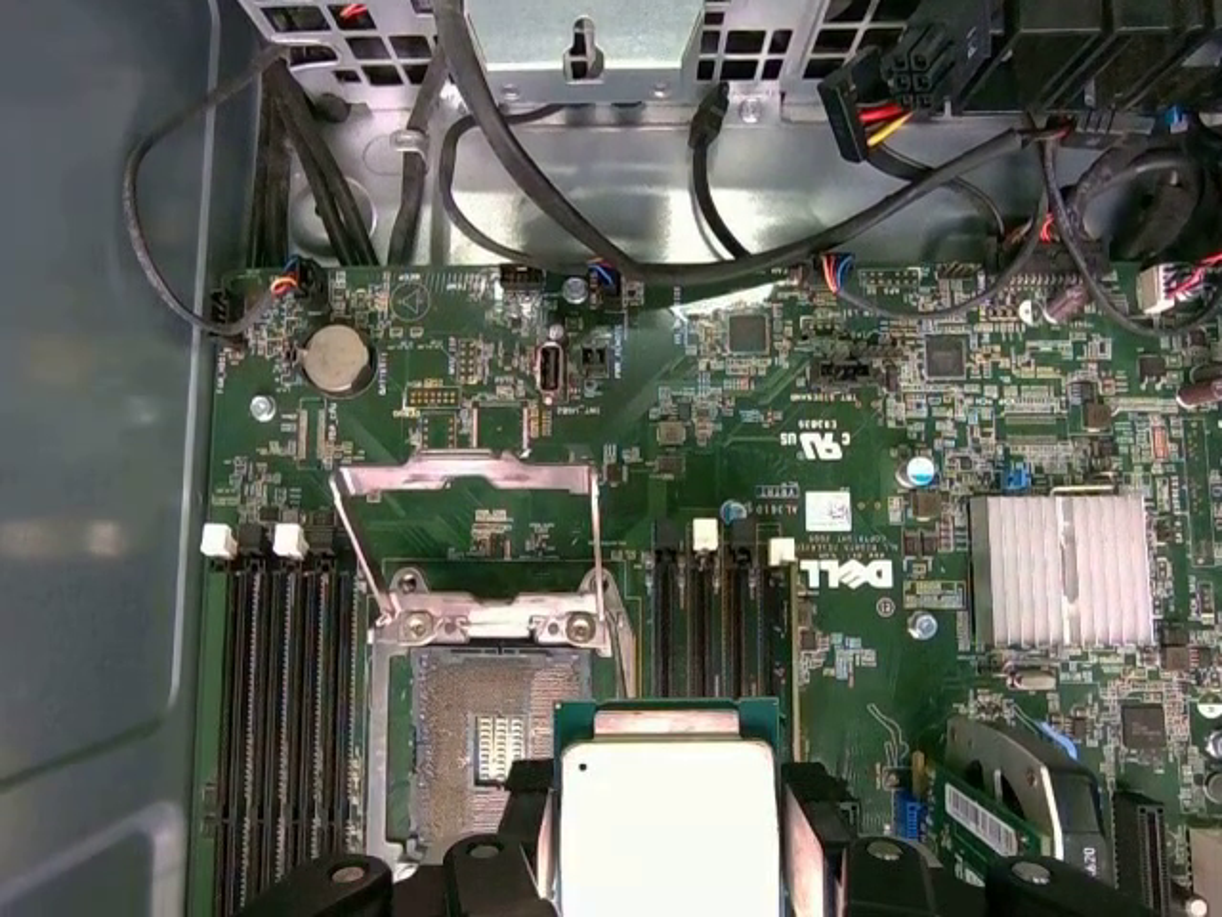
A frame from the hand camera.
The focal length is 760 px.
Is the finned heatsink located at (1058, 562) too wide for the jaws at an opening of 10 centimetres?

Nope.

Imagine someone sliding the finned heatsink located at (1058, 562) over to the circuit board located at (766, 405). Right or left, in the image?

Left.

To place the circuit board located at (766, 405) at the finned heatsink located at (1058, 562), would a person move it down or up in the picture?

Down.

